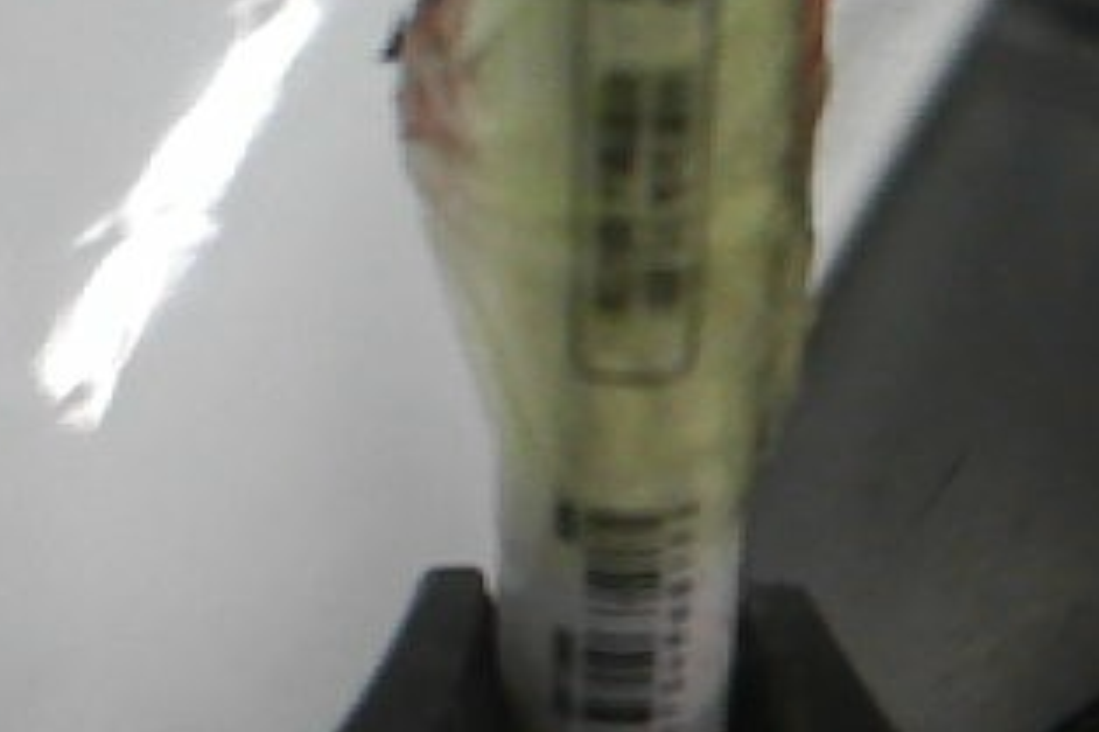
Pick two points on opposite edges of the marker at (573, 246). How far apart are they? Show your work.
Real size ≈ 1.8 cm
Endpoints: (431, 243), (809, 252)
Apparent size = √((809 - 431)² + (252 - 243)²) = 378 px
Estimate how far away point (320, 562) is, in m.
0.209
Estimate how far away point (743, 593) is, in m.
0.111
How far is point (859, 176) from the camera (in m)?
0.236
